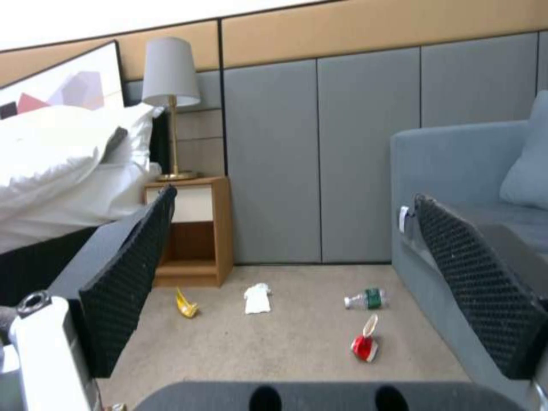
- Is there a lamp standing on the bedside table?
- Yes, a lamp is standing on the bedside table.
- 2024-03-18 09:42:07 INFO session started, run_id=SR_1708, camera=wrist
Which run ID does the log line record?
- The log line records the run ID SR_1708.
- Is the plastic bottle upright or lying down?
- Lying on its side
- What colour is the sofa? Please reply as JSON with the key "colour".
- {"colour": "blue-grey"}
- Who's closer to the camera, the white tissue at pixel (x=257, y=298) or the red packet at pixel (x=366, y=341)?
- the red packet
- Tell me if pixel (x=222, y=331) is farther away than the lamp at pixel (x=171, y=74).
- no
